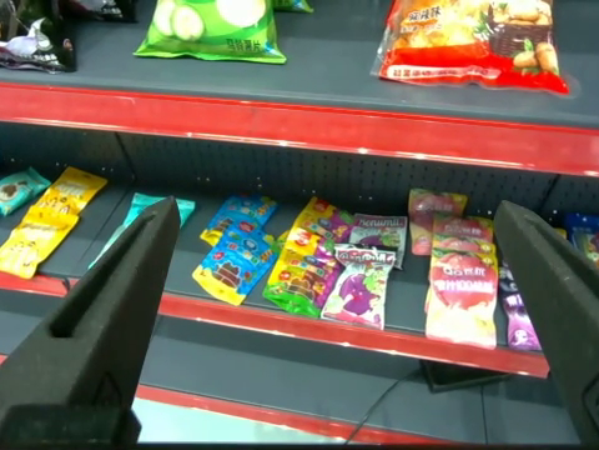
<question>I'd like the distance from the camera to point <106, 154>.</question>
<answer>93.9 cm</answer>
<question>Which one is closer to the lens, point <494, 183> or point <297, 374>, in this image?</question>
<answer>point <494, 183></answer>
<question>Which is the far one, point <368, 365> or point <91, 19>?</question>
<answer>point <368, 365></answer>
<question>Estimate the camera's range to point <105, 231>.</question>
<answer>87.7 cm</answer>
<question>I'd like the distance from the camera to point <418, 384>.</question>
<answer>99.9 cm</answer>
